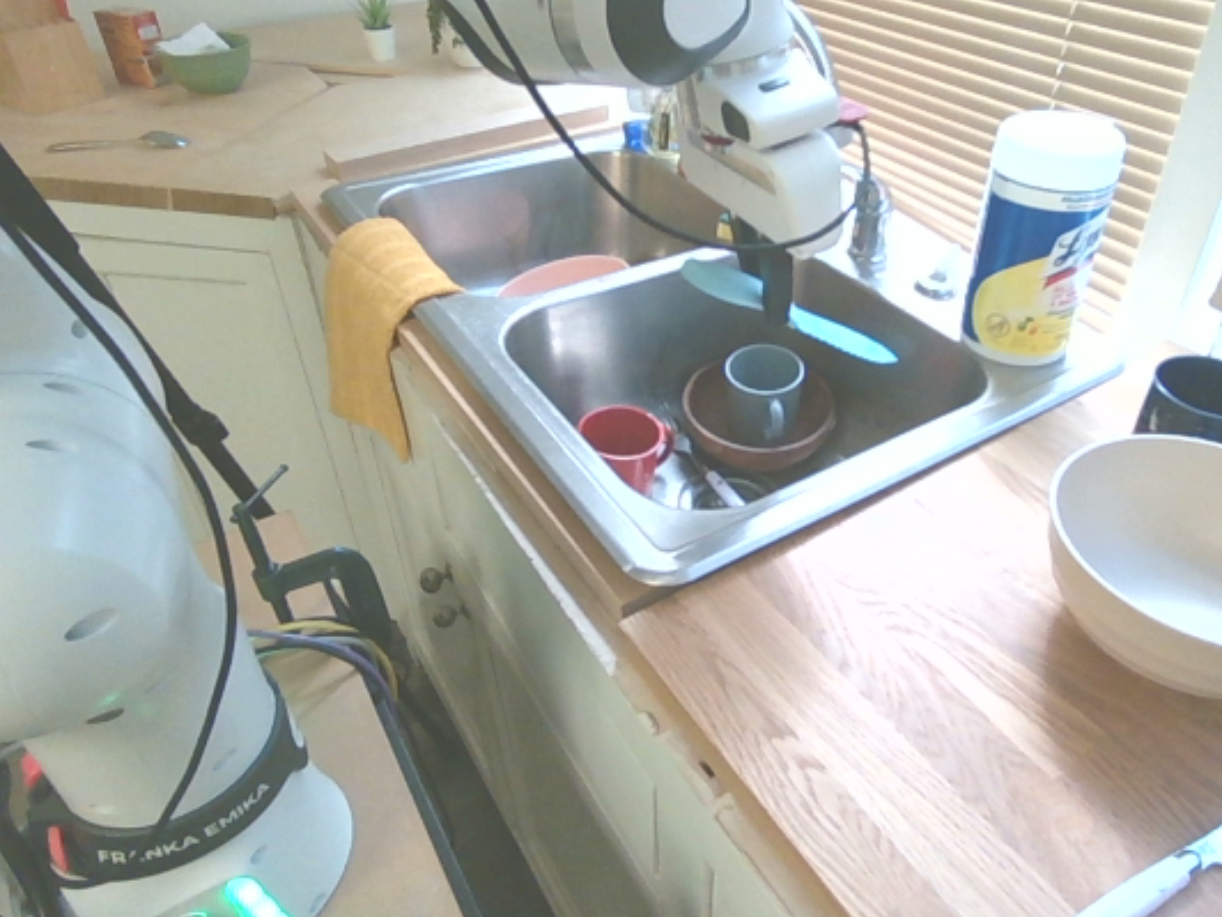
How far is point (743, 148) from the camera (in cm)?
60.3
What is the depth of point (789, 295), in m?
0.725
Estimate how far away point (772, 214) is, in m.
0.627
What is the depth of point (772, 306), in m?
0.725
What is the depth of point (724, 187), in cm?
68.9
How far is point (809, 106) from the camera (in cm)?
57.2
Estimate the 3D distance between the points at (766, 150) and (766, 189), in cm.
4.3
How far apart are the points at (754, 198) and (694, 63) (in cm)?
14.0
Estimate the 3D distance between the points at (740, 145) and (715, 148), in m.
0.081
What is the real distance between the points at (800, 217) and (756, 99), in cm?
7.9
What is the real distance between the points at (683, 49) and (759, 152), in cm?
9.8
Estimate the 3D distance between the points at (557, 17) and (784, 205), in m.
0.183
